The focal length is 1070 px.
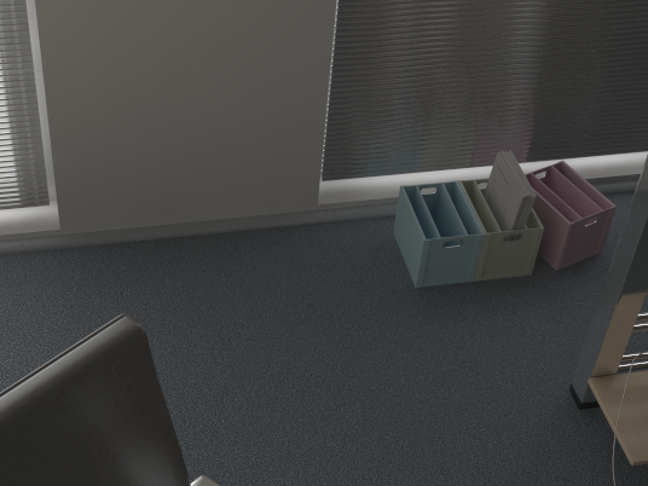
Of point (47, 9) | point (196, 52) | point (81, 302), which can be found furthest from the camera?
point (81, 302)

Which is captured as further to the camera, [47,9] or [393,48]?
[393,48]

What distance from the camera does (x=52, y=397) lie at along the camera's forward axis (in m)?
1.55

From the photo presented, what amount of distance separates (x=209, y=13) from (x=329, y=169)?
757mm

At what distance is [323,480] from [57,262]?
1.07 metres

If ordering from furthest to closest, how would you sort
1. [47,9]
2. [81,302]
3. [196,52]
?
1. [81,302]
2. [196,52]
3. [47,9]

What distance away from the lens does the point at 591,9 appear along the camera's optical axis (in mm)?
3187

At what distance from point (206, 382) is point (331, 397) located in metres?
0.34

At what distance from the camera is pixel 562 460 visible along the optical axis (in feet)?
9.25

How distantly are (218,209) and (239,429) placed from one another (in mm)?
779

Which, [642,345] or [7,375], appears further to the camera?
[642,345]

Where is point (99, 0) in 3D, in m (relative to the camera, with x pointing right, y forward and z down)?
(-0.58, 2.72, -0.63)

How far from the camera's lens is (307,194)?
3.35 metres

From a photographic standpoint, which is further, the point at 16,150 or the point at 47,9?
the point at 16,150

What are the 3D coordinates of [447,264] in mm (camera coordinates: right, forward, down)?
(365, 3192, 61)

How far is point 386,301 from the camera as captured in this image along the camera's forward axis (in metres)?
3.18

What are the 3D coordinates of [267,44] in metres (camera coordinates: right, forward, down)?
(-0.16, 2.93, -0.55)

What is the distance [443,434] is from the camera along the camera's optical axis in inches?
112

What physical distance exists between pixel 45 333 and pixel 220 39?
3.12ft

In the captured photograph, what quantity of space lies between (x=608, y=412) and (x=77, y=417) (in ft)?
5.24

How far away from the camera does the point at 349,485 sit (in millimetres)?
2711

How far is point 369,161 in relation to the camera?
3.41 m

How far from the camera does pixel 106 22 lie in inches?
109
